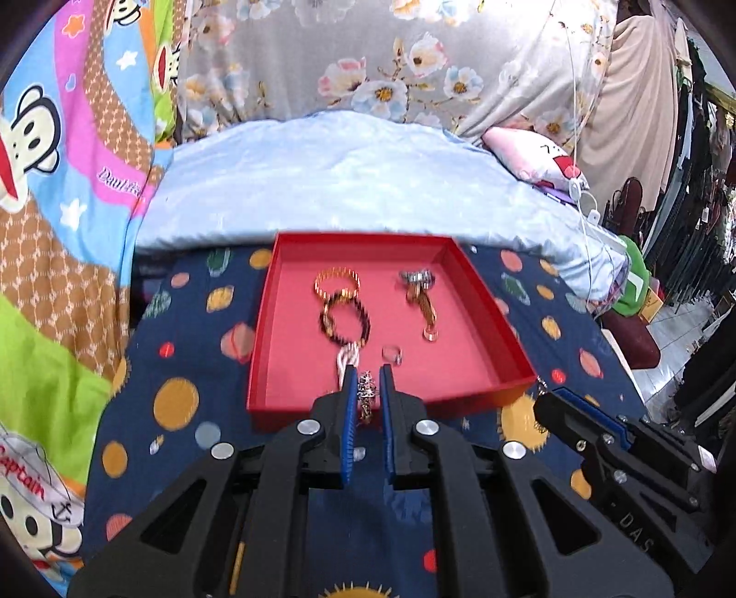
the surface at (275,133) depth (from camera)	0.809m
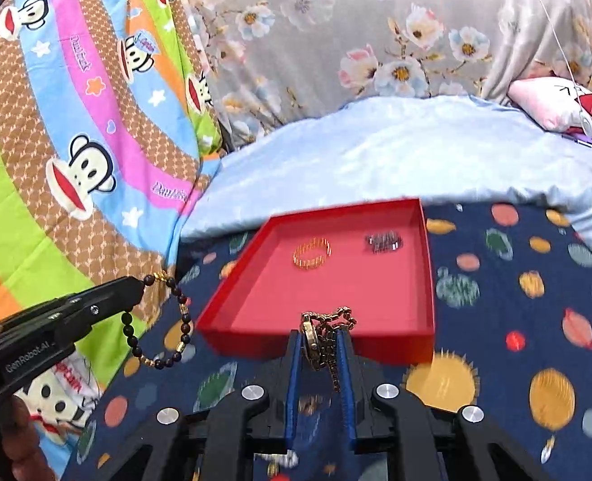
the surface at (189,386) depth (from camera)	0.275m
